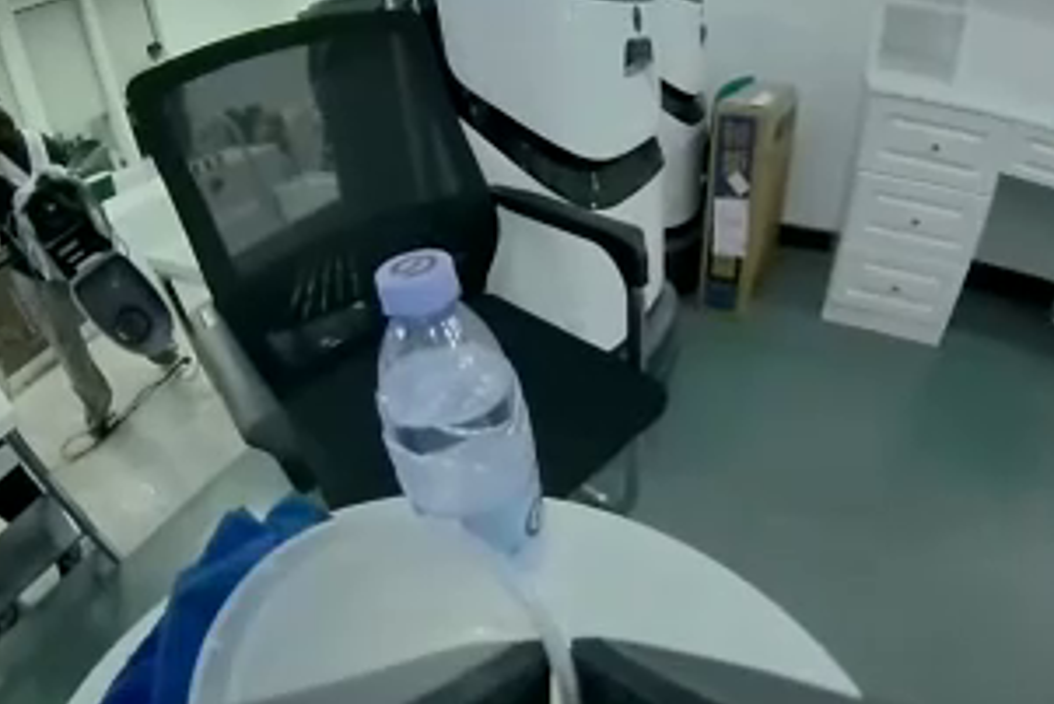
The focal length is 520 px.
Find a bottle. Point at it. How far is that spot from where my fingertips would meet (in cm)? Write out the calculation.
Where the fingertips would meet: at (529, 626), depth ≈ 10.7 cm
Bottle: at (449, 401), depth ≈ 21.1 cm
Ahead = object depth − fingertip depth = 21.1 − 10.7 = 10.4 cm
Right of the fingertips ≈ -3.9 cm
Down from the fingertips ≈ -4.4 cm
Distance = √(ahead² + right² + down²) = √(10.4² + (-3.9)² + (-4.4)²) = 11.9 cm
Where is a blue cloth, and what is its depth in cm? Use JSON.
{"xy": [155, 681], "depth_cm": 21.0}
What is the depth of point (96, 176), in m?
3.884
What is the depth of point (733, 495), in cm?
113.8
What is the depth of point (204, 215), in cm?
61.6
